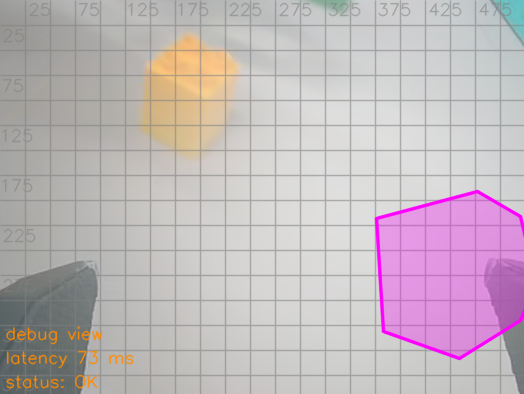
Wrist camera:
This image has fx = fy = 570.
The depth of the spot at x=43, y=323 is 7.3 cm.
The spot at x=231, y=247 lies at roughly 21.9 cm from the camera.
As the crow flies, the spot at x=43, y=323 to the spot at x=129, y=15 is 25.6 cm.
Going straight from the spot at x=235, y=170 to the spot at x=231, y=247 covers 4.4 cm.
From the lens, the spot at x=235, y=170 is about 24.9 cm away.
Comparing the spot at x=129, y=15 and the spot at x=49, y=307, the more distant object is the spot at x=129, y=15.
